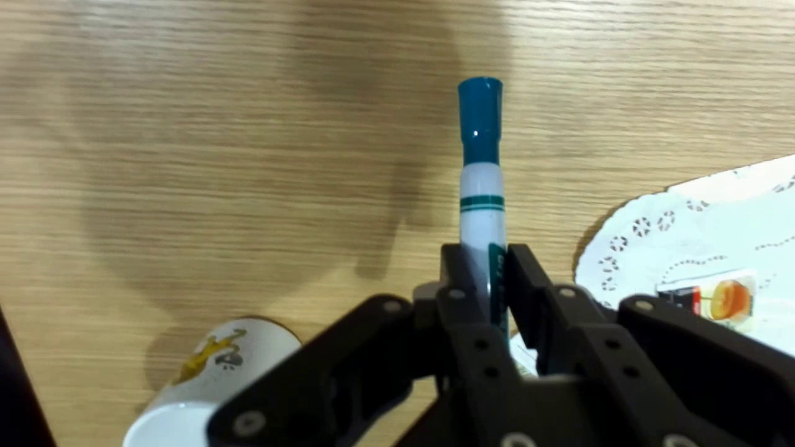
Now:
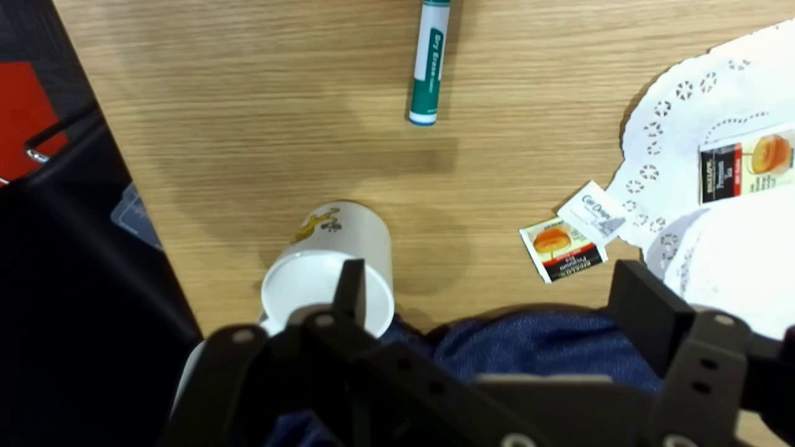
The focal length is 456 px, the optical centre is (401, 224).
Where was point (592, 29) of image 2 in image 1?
[545, 155]
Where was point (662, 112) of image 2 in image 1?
[618, 247]
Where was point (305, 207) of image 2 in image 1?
[207, 321]
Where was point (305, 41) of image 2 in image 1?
[219, 135]
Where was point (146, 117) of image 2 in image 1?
[10, 203]
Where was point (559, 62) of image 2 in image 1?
[509, 185]
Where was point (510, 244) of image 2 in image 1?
hidden
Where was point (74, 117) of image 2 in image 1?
out of view
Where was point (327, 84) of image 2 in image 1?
[242, 184]
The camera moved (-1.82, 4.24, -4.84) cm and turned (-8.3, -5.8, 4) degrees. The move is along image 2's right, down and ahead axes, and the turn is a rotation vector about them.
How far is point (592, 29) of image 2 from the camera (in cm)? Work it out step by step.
In image 1: (545, 155)
Lens distortion: small
With the camera's turn undone = (545, 155) rotated by (8.3, 5.8, -4) degrees = (596, 69)
Parallax in y = 69 − 29 = 40 px
Pixels from centre = 69 − 224 = -155 px
Depth = (focal length × move down − pixels from centre × move ahead) / parallax = (456 × 4.24 − (-155) × (-4.84)) / 40 = (1933.44 − 750.2) / 40 = 1183.24 / 40 = 29.6 cm
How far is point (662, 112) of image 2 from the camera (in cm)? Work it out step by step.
In image 1: (618, 247)
Lens distortion: small
With the camera's turn undone = (618, 247) rotated by (8.3, 5.8, -4) degrees = (678, 162)
Parallax in y = 162 − 112 = 50 px
Pixels from centre = 162 − 224 = -62 px
Depth = (focal length × move down − pixels from centre × move ahead) / parallax = (456 × 4.24 − (-62) × (-4.84)) / 50 = (1933.44 − 300.08) / 50 = 1633.36 / 50 = 32.7 cm
